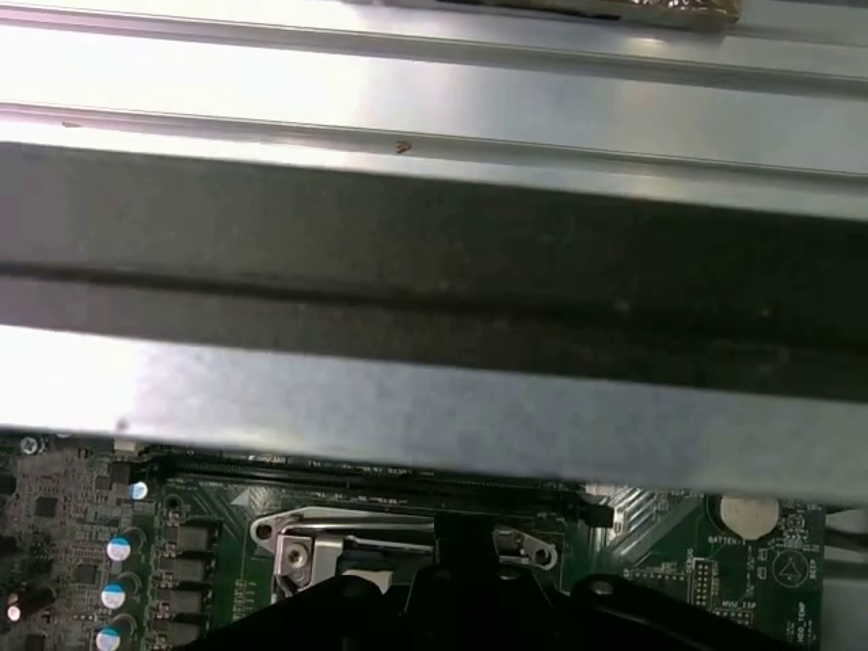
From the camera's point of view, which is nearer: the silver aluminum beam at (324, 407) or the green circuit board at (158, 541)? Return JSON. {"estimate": "silver aluminum beam"}
